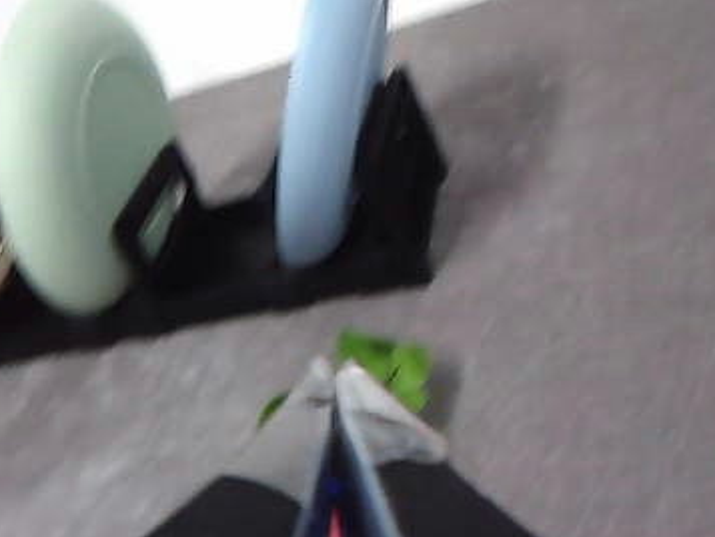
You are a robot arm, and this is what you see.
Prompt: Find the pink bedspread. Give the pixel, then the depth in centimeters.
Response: not in view

